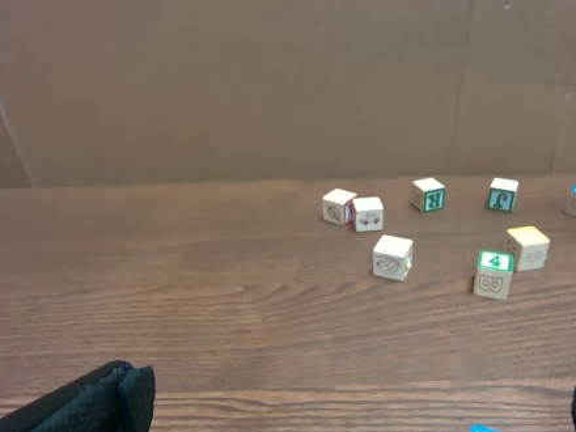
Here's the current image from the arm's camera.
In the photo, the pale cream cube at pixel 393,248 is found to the right of the gripper.
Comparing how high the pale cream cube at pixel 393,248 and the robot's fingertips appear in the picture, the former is higher.
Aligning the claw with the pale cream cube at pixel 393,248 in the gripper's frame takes 4.3 centimeters right and 11.1 centimeters down.
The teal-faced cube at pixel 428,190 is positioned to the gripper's right.
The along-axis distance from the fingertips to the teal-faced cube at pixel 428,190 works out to 40.7 centimeters.
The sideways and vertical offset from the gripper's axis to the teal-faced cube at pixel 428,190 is 9.6 centimeters right and 10.1 centimeters down.
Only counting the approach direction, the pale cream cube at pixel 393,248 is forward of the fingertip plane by 28.0 centimeters.
